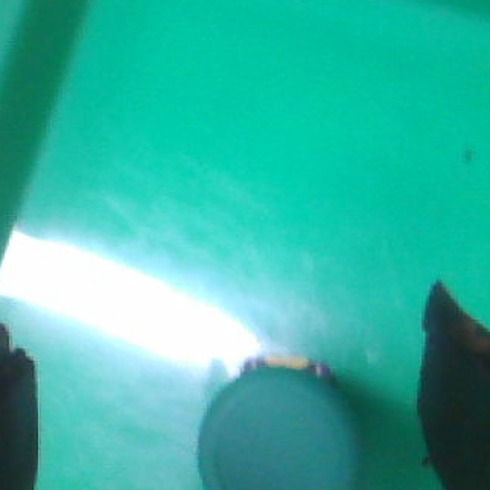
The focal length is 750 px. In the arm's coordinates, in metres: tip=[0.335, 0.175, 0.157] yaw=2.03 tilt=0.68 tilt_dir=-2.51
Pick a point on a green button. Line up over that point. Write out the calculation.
Green button: at (277, 443)
Where the gripper would land: (262, 384)
Gap right in the picture ≈ 0.003 m
Gap up in the picture ≈ -0.013 m
Picture right, in the arm's axes = (cos(yaw), sin(yaw)) = (cos(2.03), sin(2.03)) = (-0.443, 0.896)
Picture up, in the arm's axes = (-sin(yaw), cos(yaw)) = (-0.896, -0.443)
Move = gap right × picture right + gap up × picture up = 0.003 × (-0.443, 0.896) + (-0.013) × (-0.896, -0.443) = (0.010, 0.008) m
Goal = tip + move = (0.335, 0.175) + (0.010, 0.008) = (0.345, 0.183) m
Length of the move = √(0.010² + 0.008²) = 0.013 m
Already lined up (within 0.02 m)? 0.013 < 0.02, so yes
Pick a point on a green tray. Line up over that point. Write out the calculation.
Green tray: at (267, 95)
Where the gripper would land: (262, 384)
Gap right in the picture ≈ 0.001 m
Gap up in the picture ≈ 0.099 m
Picture right, in the arm's axes = (cos(yaw), sin(yaw)) = (cos(2.03), sin(2.03)) = (-0.443, 0.896)
Picture up, in the arm's axes = (-sin(yaw), cos(yaw)) = (-0.896, -0.443)
Move = gap right × picture right + gap up × picture up = 0.001 × (-0.443, 0.896) + 0.099 × (-0.896, -0.443) = (-0.089, -0.043) m
Goal = tip + move = (0.335, 0.175) + (-0.089, -0.043) = (0.246, 0.132) m
Length of the move = √((-0.089)² + (-0.043)²) = 0.099 m
Already lined up (within 0.02 m)? 0.099 ≥ 0.02, so no
